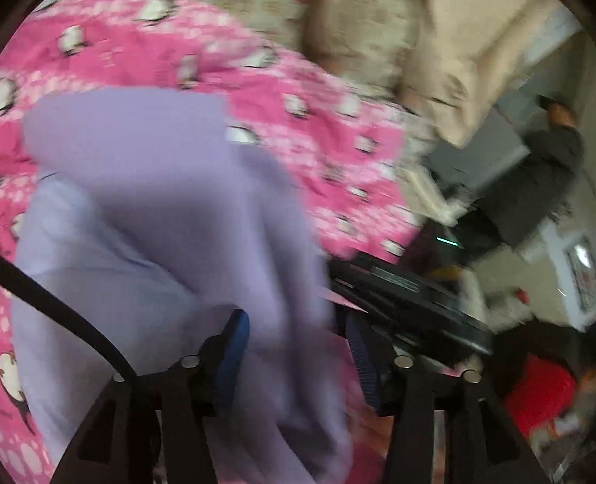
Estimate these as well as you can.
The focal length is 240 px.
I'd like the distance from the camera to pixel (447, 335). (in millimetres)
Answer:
I'd say 116 millimeters.
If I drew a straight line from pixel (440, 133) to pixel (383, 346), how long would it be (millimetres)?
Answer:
Straight line: 748 millimeters.
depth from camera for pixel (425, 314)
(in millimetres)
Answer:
The camera is 119 millimeters from pixel (425, 314).
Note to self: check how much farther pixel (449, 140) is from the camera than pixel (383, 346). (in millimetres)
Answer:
by 521 millimeters
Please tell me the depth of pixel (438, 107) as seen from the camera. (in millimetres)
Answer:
Around 530 millimeters.
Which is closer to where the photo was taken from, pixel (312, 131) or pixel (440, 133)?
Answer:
The nearer one is pixel (312, 131).
